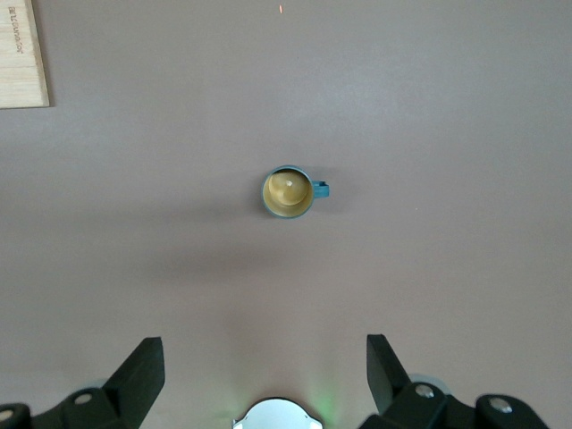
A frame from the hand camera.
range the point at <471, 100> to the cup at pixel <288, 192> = 13.8 in
